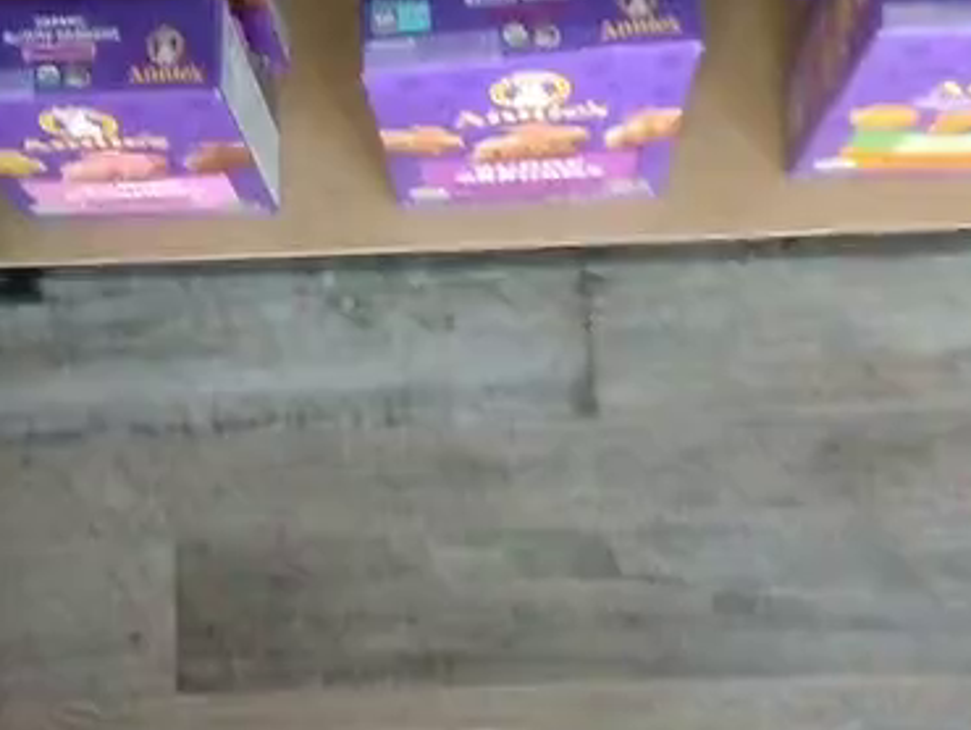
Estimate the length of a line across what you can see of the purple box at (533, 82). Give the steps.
Actual size: about 13.6 cm
Opposite edges: (369, 96), (694, 70)
Apparent size = sqrt((694 - 369)^2 + (96 - 70)^2) = 326 px
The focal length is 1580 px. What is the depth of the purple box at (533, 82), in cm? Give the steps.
Depth = focal length * actual size / apparent size = 1580 * 13.6 / 326 = 65.9 cm
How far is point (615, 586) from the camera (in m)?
0.855
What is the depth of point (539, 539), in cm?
86.6
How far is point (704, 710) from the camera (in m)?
0.835
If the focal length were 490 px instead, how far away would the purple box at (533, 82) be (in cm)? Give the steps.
Depth = focal length * actual size / apparent size = 490 * 13.6 / 326 = 20.4 cm
